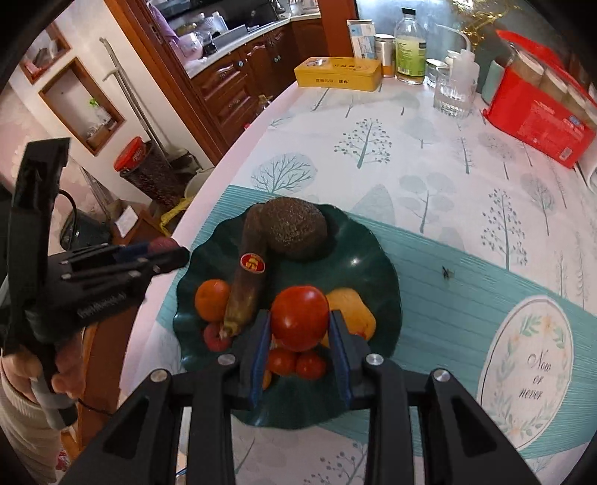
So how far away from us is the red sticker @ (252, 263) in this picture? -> It's 222mm away.
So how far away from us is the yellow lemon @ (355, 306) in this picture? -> It's 173mm away.
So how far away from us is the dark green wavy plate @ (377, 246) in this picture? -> It's 212mm away.
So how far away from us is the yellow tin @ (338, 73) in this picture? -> It's 358mm away.
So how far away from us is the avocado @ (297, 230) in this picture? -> It's 206mm away.
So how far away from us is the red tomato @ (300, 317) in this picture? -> It's 111mm away.
